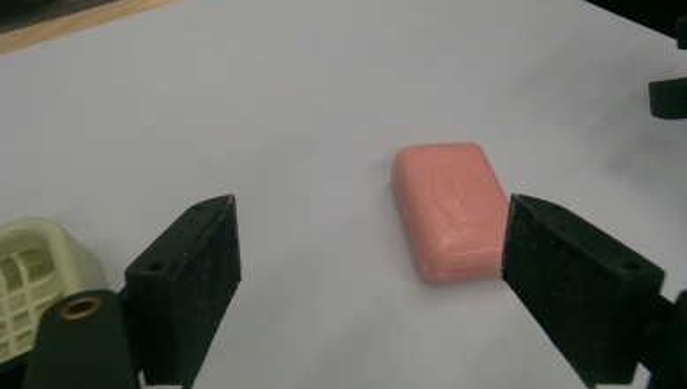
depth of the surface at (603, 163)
10.1 inches

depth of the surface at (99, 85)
10.8 inches

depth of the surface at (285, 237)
8.2 inches

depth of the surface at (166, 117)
10.2 inches

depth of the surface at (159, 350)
2.6 inches

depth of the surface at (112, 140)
9.6 inches

